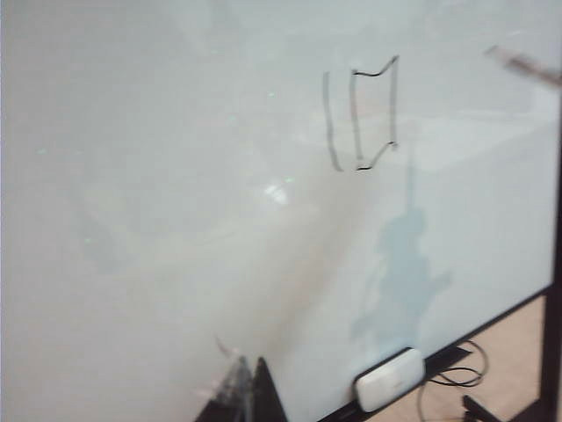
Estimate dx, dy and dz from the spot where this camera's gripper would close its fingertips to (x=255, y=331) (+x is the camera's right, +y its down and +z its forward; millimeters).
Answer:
(-37, 126, 451)

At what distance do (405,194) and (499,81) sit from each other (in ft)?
0.779

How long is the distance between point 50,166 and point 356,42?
0.373m

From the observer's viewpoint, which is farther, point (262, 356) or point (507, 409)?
point (507, 409)

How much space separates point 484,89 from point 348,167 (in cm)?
26.5

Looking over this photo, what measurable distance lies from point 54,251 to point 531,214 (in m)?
0.777

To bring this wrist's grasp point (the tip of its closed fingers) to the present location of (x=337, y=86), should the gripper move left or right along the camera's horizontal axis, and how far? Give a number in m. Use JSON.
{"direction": "right", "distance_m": 0.071}

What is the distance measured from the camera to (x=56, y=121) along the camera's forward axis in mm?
377

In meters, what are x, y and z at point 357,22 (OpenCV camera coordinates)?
(0.085, -0.234, 0.494)

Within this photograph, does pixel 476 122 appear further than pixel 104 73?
Yes

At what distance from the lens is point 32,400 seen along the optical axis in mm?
440

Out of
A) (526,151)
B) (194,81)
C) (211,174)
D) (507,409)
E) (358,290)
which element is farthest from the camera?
(507,409)

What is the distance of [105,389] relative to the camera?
474mm

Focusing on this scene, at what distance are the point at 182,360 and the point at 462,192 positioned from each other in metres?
0.496

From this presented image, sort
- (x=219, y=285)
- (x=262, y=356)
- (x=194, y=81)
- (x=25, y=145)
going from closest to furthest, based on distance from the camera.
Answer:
(x=25, y=145)
(x=194, y=81)
(x=219, y=285)
(x=262, y=356)

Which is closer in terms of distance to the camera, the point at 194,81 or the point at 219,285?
the point at 194,81

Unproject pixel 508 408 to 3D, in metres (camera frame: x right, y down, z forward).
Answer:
(0.745, 0.664, 1.350)

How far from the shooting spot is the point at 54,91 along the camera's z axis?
370 mm

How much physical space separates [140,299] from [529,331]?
171.1 centimetres

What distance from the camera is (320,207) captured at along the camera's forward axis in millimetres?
540

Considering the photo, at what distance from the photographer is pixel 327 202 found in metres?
0.543

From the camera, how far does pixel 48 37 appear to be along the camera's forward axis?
35.5 cm

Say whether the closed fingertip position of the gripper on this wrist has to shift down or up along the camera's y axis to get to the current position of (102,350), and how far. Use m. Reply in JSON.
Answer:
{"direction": "down", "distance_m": 0.121}

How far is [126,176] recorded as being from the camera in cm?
41.9

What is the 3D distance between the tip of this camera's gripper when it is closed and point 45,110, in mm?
374

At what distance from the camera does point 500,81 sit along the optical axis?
62.9cm

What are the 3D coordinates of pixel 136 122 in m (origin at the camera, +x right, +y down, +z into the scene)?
(-0.156, -0.092, 0.410)
